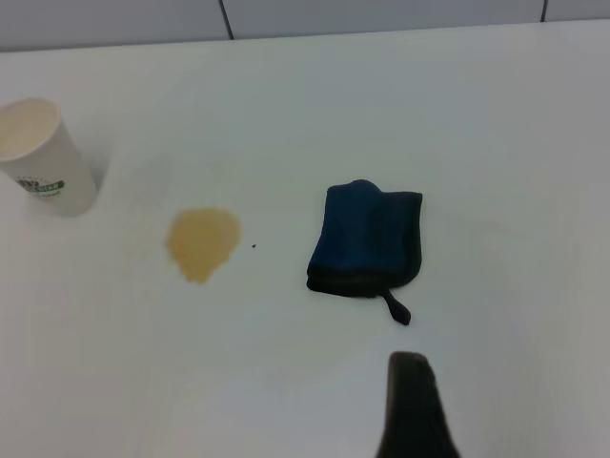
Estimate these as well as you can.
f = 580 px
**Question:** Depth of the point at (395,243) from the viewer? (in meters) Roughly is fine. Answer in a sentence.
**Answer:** The distance from the camera to the point at (395,243) is 0.56 meters.

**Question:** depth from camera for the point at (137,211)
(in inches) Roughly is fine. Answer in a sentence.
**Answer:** The point at (137,211) sits 26 inches from the camera.

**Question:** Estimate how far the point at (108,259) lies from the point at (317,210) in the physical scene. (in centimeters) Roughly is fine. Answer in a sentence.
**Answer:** Going straight from the point at (317,210) to the point at (108,259) covers 23 centimeters.

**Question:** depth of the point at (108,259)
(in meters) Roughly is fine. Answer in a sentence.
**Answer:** The z-distance from the camera to the point at (108,259) is 0.63 meters.

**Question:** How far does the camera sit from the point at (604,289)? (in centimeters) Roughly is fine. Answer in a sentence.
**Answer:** In this image, the depth of the point at (604,289) is roughly 50 centimeters.

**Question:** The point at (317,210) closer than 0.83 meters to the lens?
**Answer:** yes

